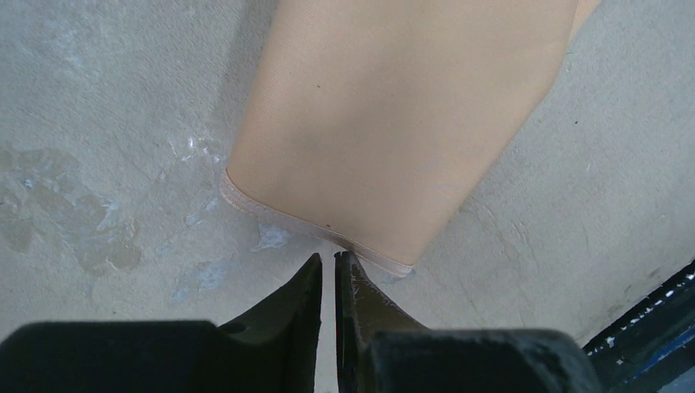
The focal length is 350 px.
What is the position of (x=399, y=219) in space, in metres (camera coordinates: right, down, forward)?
(0.018, 0.008, 0.139)

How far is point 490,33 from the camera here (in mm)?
109

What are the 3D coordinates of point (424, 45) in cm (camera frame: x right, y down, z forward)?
(2.2, -4.7, 10.7)

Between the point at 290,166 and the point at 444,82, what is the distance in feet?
0.190

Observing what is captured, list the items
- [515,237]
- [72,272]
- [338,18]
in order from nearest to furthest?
[338,18], [72,272], [515,237]

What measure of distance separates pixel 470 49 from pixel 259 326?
3.96 inches

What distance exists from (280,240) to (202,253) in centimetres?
3.4

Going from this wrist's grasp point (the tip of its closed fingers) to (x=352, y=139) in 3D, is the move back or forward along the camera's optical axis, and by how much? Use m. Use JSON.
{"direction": "back", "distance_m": 0.030}

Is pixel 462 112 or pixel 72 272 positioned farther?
pixel 72 272

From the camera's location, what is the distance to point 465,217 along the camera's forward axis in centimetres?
17.7

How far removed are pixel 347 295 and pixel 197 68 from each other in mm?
91

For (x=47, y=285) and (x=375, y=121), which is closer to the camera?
(x=375, y=121)

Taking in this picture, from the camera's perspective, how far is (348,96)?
0.110 metres

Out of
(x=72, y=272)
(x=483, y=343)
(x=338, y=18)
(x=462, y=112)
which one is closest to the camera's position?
(x=483, y=343)

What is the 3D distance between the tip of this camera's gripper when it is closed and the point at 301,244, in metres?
0.023

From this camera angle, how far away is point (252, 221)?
0.501ft

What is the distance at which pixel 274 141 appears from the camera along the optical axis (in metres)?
0.112

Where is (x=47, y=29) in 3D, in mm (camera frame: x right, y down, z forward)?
(-94, -52, 107)

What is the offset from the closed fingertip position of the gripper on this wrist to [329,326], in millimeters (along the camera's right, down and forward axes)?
(-5, 44, 45)

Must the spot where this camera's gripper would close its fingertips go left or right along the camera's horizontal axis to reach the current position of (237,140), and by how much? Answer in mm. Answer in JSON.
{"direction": "left", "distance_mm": 30}

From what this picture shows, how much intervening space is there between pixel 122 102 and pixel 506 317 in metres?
0.232

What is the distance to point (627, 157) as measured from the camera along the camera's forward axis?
18.1 centimetres

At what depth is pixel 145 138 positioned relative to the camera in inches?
5.02

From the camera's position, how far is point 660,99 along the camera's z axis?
0.551ft

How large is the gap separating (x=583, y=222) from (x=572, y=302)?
6.7 centimetres

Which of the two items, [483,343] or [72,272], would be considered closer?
[483,343]

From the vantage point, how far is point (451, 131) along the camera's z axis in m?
0.126
